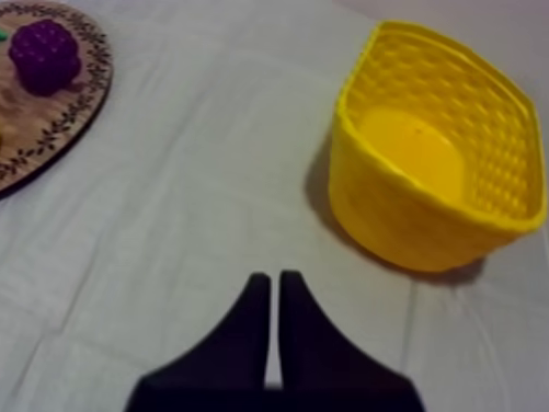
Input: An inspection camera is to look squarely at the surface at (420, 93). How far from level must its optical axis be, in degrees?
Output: 9 degrees.
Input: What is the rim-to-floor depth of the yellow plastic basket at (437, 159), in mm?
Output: 99 mm.
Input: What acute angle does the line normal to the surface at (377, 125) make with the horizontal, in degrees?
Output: 82 degrees.
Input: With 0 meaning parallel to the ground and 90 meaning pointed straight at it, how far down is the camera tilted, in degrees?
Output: 55 degrees.
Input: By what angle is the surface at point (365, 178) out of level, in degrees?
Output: 79 degrees.
